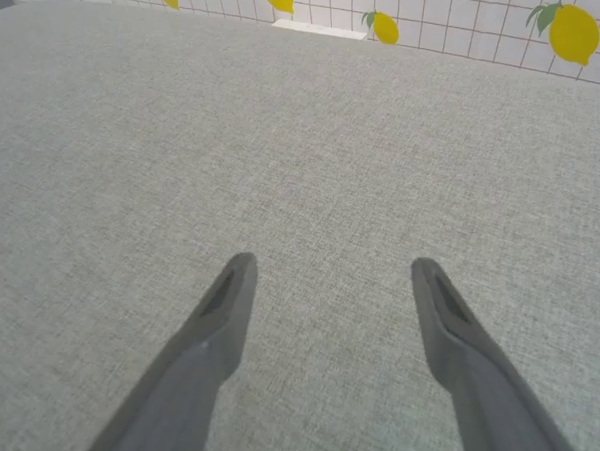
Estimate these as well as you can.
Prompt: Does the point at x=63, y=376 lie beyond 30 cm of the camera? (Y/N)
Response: N

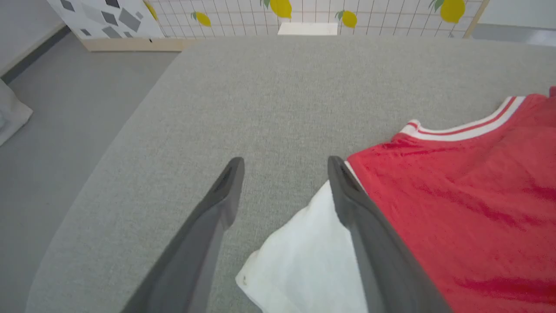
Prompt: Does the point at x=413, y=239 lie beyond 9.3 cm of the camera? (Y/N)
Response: Y

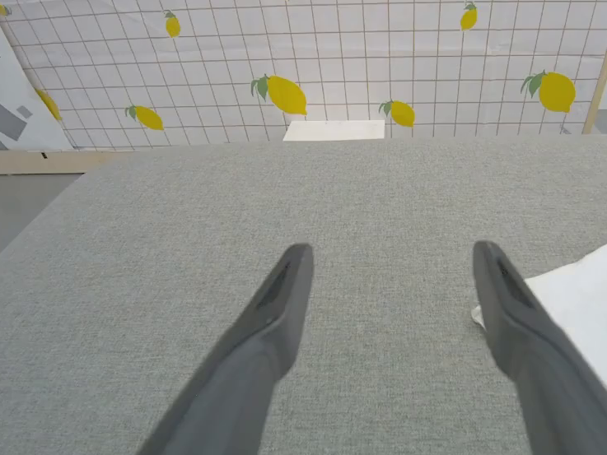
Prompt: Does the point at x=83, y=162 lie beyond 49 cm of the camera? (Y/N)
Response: Y

